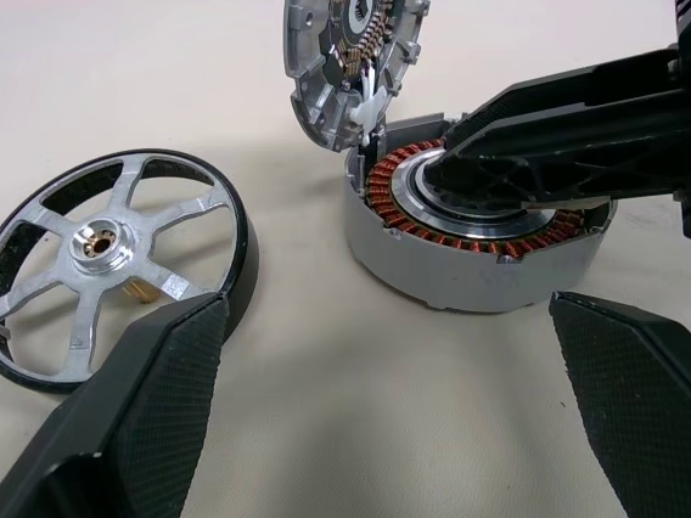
Q: What's the camera depth reading for the spoked rotor at <107, 260>?
(A) 0.133 metres
(B) 0.223 metres
(C) 0.374 metres
(D) 0.079 metres
A: A
Q: What's the camera depth reading for the spot at <600, 347>?
(A) 0.083 metres
(B) 0.051 metres
A: A
Q: What's the camera depth reading for the spot at <359, 406>?
(A) 0.690 metres
(B) 0.397 metres
(C) 0.131 metres
(D) 0.228 metres
A: C
Q: What's the camera depth reading for the spot at <147, 280>?
(A) 0.131 metres
(B) 0.064 metres
A: A
Q: What's the camera depth reading for the spot at <352, 110>?
(A) 0.113 metres
(B) 0.076 metres
(C) 0.051 metres
(D) 0.168 metres
A: D
